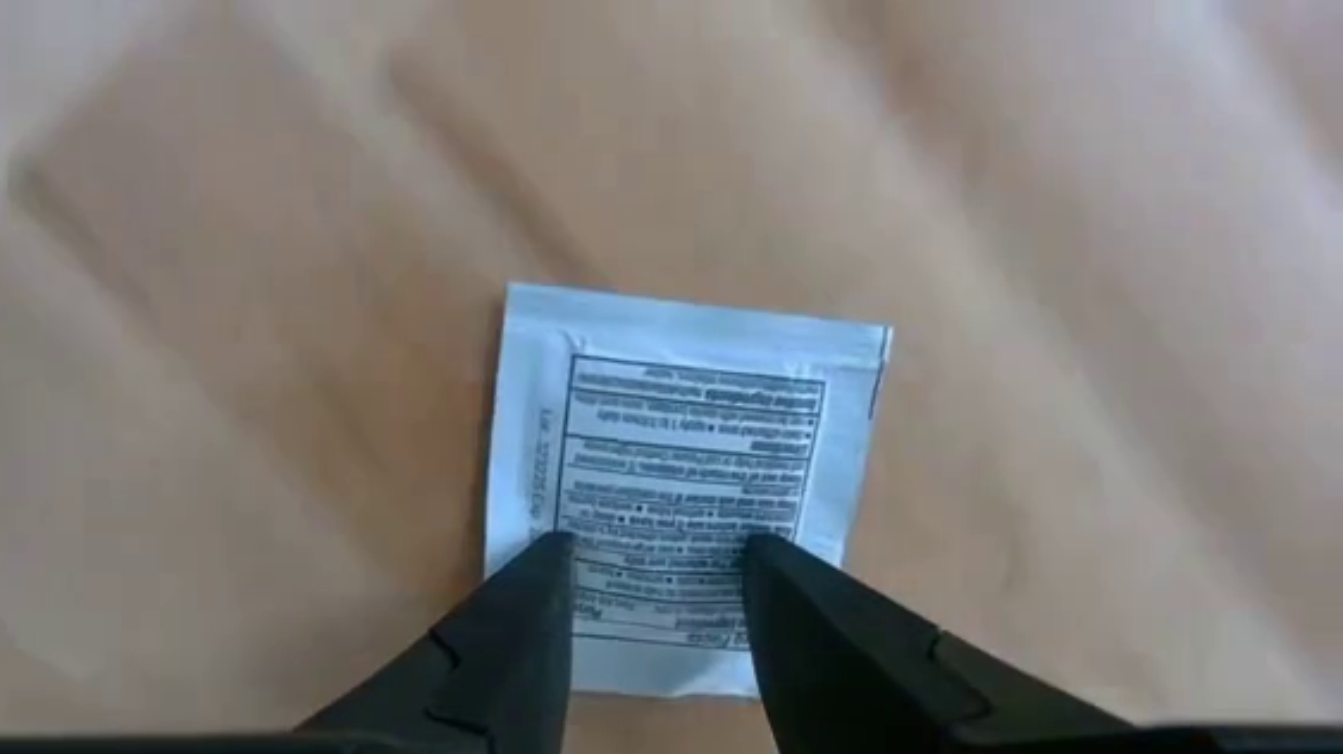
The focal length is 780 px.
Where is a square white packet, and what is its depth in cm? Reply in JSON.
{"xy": [681, 478], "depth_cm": 10.6}
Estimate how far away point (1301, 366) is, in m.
0.112
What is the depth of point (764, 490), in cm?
10.7
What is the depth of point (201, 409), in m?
0.096
